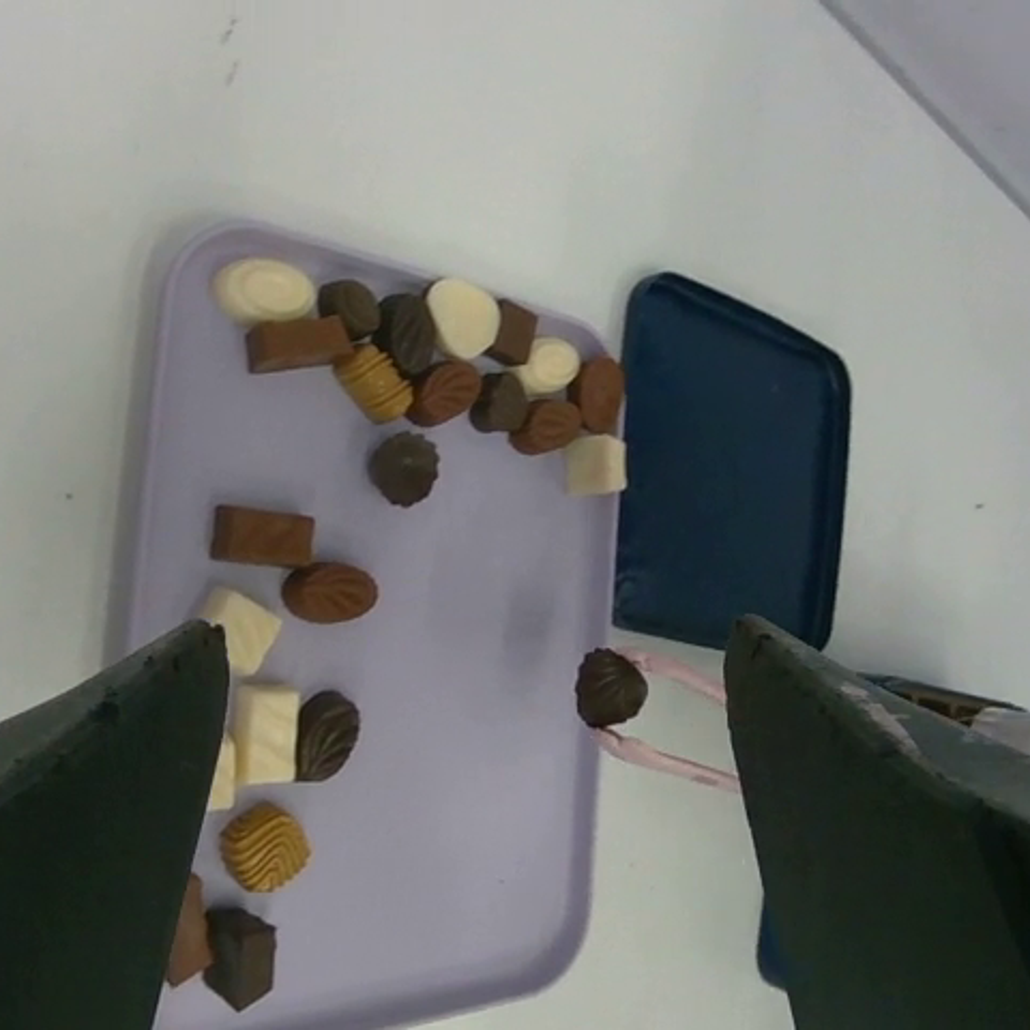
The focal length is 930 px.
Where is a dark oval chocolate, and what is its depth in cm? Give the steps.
Pixel: (327, 591)
Edges: (282, 593), (376, 593)
Span in the image = 376 - 282 = 94 px
True span ≈ 3.6 cm
Distance = focal length × true span / span in the image = 930 × 3.6 / 94 = 35.6 cm
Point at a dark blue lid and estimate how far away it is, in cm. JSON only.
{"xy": [739, 385], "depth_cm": 51.3}
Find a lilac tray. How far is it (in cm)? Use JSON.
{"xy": [428, 917], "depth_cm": 38.6}
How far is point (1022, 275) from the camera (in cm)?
72.2
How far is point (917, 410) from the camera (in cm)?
62.6
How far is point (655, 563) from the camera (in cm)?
47.0
